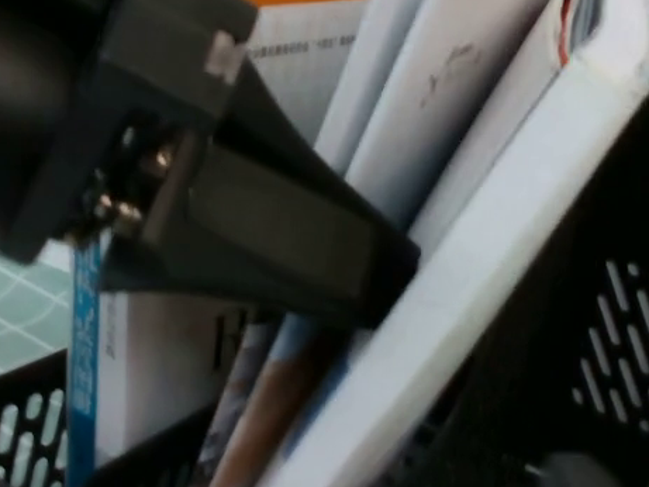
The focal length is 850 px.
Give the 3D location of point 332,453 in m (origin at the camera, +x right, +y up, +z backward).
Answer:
(0.002, -0.059, -0.235)

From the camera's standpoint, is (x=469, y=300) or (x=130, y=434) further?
(x=130, y=434)

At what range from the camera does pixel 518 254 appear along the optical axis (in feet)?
0.69

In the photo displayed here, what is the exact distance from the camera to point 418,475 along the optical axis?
32.7 cm

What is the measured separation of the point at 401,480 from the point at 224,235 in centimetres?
16.0

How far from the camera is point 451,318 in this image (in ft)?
0.70

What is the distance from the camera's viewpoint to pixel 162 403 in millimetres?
331

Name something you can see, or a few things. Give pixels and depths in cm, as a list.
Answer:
- book (538, 210): 20.3 cm

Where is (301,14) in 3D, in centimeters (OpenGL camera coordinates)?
(-0.8, 8.4, -31.5)

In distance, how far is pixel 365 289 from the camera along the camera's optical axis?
8.63 inches

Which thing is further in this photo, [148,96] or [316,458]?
[316,458]

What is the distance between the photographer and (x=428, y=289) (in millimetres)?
216

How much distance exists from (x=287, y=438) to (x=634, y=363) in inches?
9.08

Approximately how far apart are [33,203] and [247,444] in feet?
0.35

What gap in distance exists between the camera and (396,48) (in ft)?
0.73

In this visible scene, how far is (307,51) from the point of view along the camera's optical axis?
325mm

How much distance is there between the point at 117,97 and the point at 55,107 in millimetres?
16
